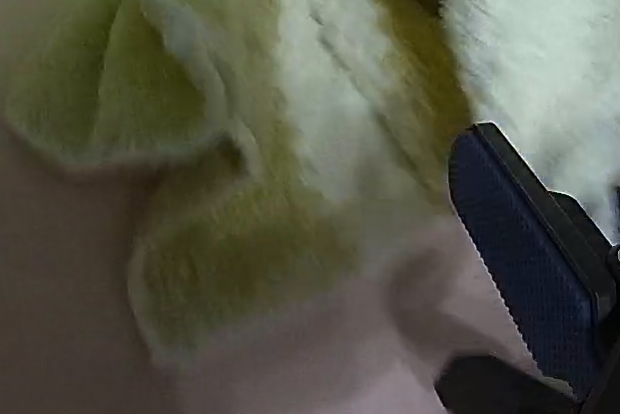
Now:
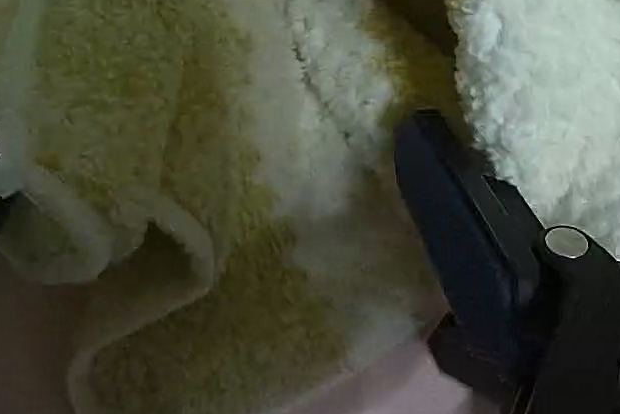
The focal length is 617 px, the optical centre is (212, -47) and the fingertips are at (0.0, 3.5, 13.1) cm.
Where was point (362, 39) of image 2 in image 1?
[368, 3]
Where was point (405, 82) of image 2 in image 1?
[401, 37]
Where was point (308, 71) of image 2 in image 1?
[323, 30]
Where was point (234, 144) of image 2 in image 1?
[265, 88]
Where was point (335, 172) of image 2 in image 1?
[346, 113]
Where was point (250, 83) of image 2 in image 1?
[278, 39]
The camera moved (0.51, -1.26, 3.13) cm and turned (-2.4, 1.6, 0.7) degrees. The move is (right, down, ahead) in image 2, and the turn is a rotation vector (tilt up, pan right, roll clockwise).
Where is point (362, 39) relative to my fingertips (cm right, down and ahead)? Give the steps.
In image 1: (368, 3)
Lens distortion: small
With the camera's turn undone = (368, 3) rotated by (2.4, -1.6, -0.7) degrees = (350, -25)
Shift in y = -25 - 39 = -64 px
Pixels from centre = -25 - (-47) = 22 px
Depth = (focal length × move down - pixels from centre × move ahead) / shift = (617 × (-1.26) - 22 × 3.13) / (-64) = (-777.42 - 68.86) / (-64) = -846.28 / (-64) = 13.2 cm
Right of the camera = (x - centre x) × depth / focal length = (362 - 212) × 13.2 / 617 = 3.2 cm
Down from the camera = (y - centre y) × depth / focal length = (39 - (-47)) × 13.2 / 617 = 1.8 cm
Offset = (right, down, depth) - fingertips = (3.2, 1.8, 13.2) - (0.0, 3.5, 13.1) = (3.2, -1.7, 0.1) cm
Between the fingers? maybe
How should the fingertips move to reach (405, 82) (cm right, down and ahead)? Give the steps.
In image 1: (401, 37)
Lens distortion: small
With the camera's turn undone = (401, 37) rotated by (2.4, -1.6, -0.7) degrees = (382, 8)
Shift in y = 8 - 82 = -74 px
Pixels from centre = 8 - (-47) = 55 px
Depth = (focal length × move down - pixels from centre × move ahead) / shift = (617 × (-1.26) - 55 × 3.13) / (-74) = (-777.42 - 172.15) / (-74) = -949.57 / (-74) = 12.8 cm
Right of the camera ≈ 4.2 cm
Down from the camera ≈ 2.8 cm
Offset = (right, down, depth) - fingertips = (4.2, 2.8, 12.8) - (0.0, 3.5, 13.1) = (4.2, -0.7, -0.3) cm
Between the fingers? maybe
